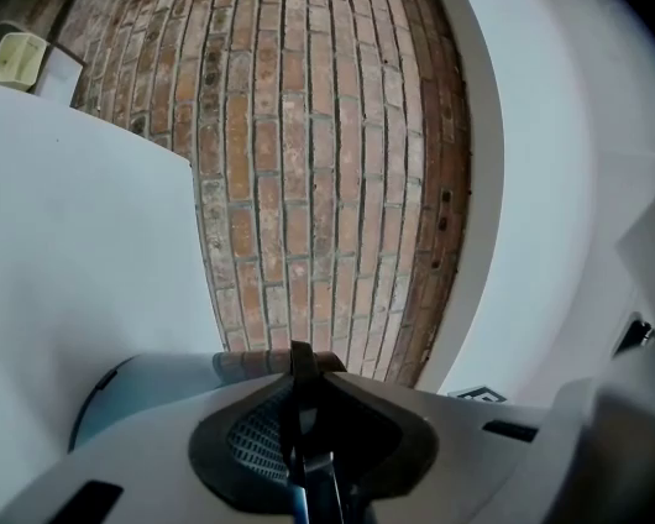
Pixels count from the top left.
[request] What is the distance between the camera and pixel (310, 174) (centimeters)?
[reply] 37.1 centimeters
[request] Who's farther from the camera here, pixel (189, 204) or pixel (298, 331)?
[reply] pixel (298, 331)
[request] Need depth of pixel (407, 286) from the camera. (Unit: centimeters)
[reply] 51.0 centimeters
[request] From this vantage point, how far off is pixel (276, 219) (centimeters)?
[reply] 37.6 centimeters
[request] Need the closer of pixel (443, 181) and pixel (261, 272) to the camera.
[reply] pixel (261, 272)
